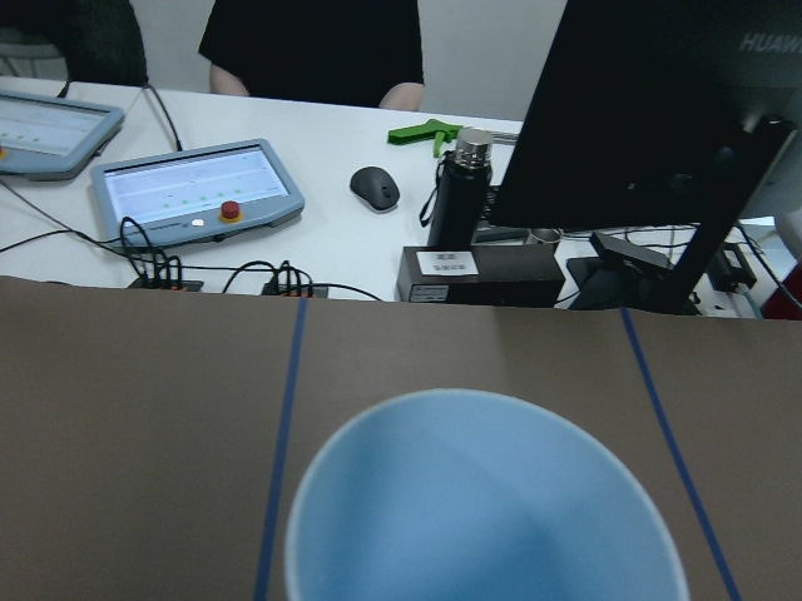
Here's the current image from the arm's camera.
Taking error as where the robot ended minus where it should be, in image x increasing rightward: if it should be at the monitor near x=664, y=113 but ended at the black bottle near x=464, y=184, is the error positive or negative?
Negative
If a pan meant to centre the monitor went the right way but far too far, which edge of the view would the monitor drift toward, right or left?
Left
